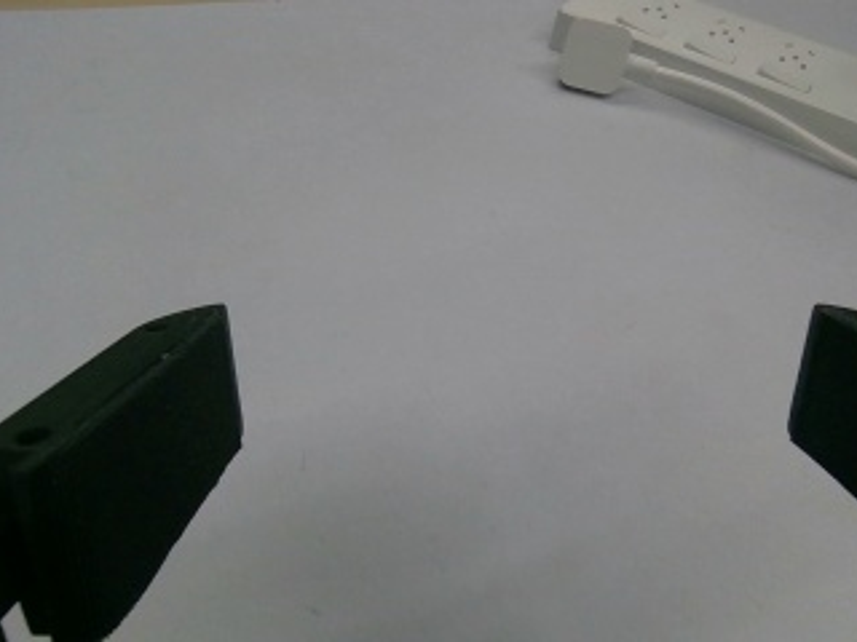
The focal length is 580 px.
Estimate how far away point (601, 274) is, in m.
0.240
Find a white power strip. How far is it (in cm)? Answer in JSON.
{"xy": [842, 105], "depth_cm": 31.3}
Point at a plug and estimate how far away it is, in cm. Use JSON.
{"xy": [595, 44], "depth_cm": 31.9}
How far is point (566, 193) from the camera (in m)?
0.271
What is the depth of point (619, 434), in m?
0.192
